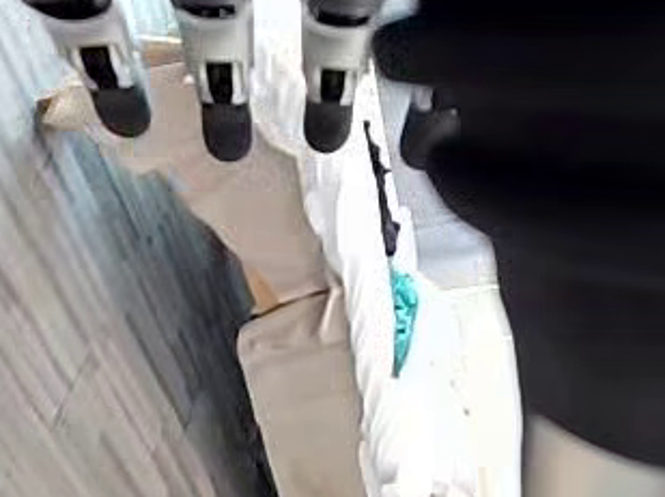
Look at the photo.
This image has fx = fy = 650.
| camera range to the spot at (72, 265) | 124 cm |
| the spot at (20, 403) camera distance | 104 cm |
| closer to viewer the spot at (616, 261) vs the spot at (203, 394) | the spot at (616, 261) |
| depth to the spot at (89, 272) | 130 cm |
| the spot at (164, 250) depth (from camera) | 167 cm |
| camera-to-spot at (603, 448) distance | 9 cm |
